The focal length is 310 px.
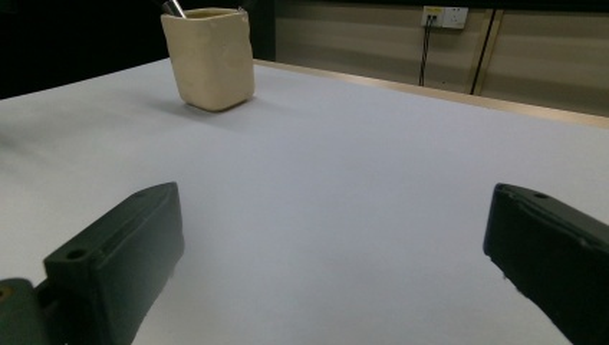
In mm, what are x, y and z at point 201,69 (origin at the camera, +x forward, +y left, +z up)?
(358, 117, 118)

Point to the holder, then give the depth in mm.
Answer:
[210, 56], 353 mm

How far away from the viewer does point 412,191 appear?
24.8cm

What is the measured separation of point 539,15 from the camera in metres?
1.130

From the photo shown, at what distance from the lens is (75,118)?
39.2 centimetres

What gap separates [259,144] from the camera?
0.321 meters

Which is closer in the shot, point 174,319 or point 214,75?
point 174,319

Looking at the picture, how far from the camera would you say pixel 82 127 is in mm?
369

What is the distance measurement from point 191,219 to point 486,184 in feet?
0.765

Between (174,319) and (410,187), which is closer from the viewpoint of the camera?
(174,319)

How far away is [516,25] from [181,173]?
1.401m

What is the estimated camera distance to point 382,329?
0.155 meters

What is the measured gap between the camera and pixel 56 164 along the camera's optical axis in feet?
0.977

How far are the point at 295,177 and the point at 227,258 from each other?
0.096m

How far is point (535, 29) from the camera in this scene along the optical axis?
1155 mm

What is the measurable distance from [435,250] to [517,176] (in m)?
0.125

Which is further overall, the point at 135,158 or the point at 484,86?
the point at 484,86

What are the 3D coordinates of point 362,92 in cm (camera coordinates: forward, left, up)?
(43.9, -8.3, 11.1)
